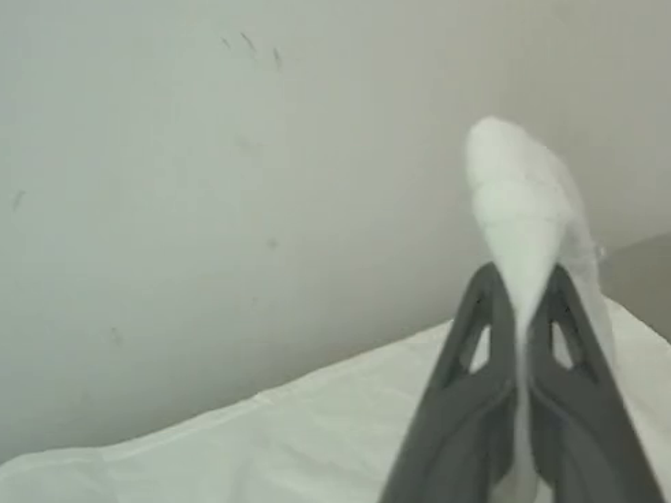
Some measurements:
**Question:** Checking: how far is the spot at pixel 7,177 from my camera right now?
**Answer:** 19.3 in

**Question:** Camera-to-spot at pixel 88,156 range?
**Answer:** 19.6 in

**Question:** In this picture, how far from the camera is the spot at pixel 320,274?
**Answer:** 24.1 in

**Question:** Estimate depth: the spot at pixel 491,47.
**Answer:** 21.7 in

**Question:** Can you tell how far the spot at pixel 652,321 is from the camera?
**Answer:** 19.2 in

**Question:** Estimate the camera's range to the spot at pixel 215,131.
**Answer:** 20.3 in

